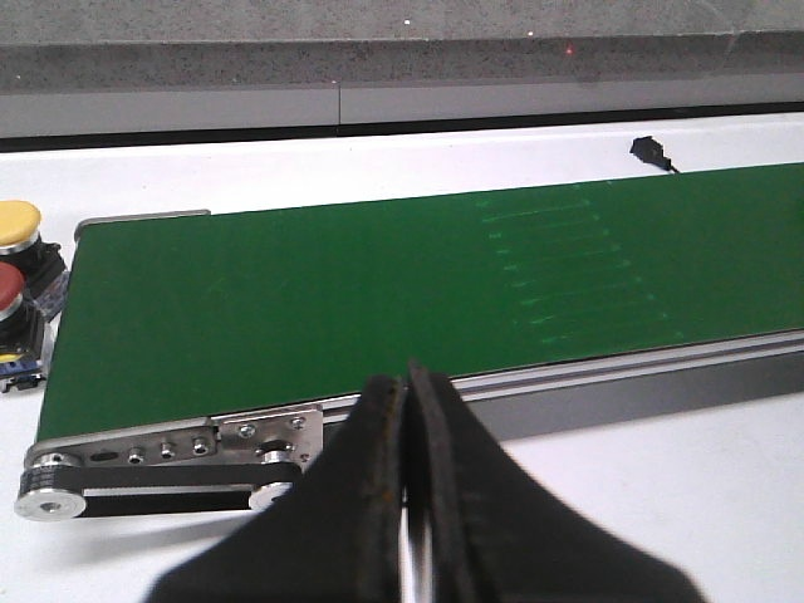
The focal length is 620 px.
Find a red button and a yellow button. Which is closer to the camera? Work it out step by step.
Red button: pixel (8, 300), depth: about 33.4 cm
Yellow button: pixel (19, 225), depth: about 37.2 cm
Comparison: 33.4 < 37.2
Closer to the camera: red button
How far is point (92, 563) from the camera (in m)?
0.311
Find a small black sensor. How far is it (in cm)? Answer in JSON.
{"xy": [652, 150], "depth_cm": 60.1}
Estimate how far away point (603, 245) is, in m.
0.402
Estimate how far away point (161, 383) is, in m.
0.305
